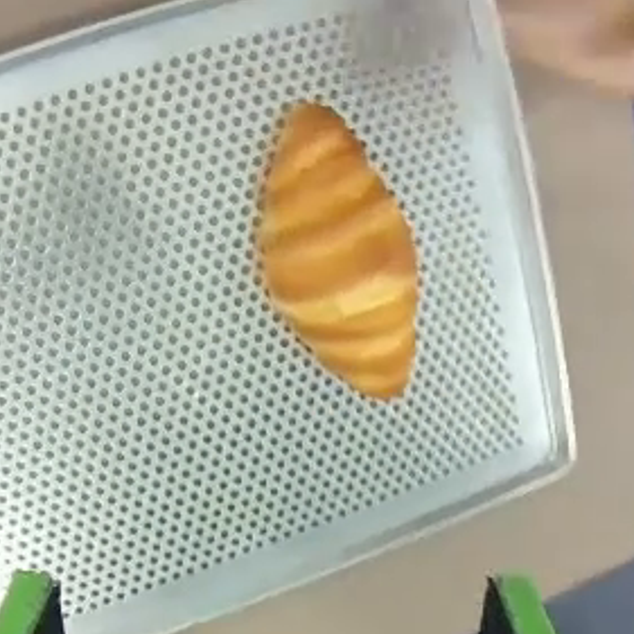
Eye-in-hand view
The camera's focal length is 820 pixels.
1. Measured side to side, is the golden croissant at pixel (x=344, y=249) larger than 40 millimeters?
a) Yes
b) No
a)
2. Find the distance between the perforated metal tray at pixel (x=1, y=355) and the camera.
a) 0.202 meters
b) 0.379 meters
b)
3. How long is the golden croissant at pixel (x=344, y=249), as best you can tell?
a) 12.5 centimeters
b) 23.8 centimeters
a)
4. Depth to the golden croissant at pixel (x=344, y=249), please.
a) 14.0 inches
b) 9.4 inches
a)
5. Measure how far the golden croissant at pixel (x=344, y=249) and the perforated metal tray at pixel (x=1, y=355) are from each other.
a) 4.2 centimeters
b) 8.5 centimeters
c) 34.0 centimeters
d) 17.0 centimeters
d)
